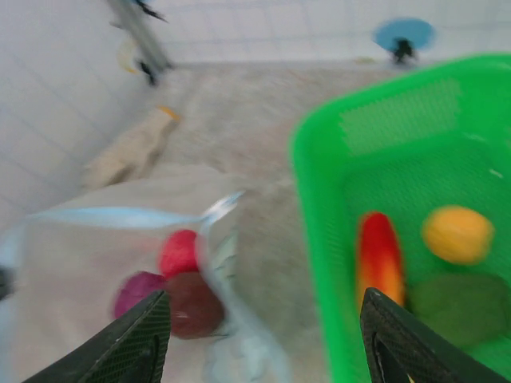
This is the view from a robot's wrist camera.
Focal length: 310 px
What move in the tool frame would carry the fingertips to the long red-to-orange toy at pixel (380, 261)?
right: 11.4 cm, down: 12.0 cm and forward: 17.4 cm
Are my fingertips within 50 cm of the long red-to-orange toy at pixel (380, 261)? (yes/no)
yes
